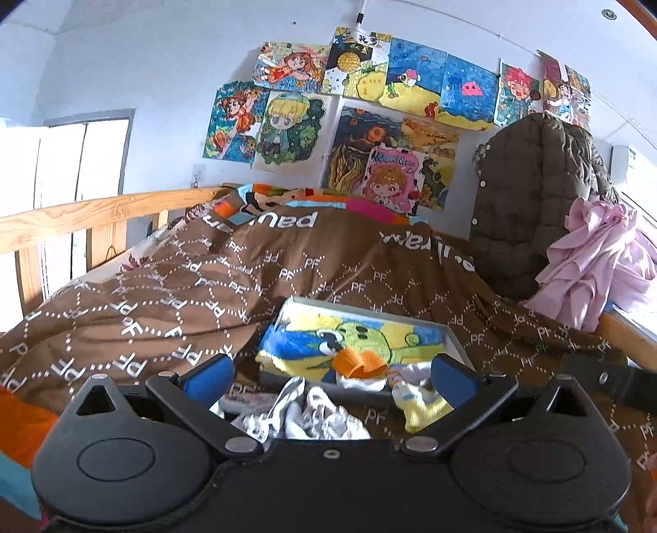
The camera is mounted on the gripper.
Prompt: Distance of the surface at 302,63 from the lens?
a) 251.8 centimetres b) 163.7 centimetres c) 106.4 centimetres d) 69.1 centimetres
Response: c)

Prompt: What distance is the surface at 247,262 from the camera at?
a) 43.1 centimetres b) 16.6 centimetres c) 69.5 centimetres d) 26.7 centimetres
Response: c)

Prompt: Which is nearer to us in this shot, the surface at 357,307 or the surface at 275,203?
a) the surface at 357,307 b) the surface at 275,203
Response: a)

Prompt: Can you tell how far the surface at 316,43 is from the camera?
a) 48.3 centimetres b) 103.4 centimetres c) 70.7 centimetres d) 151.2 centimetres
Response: b)

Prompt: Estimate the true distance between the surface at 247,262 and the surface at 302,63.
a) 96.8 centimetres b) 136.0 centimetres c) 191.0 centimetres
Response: a)

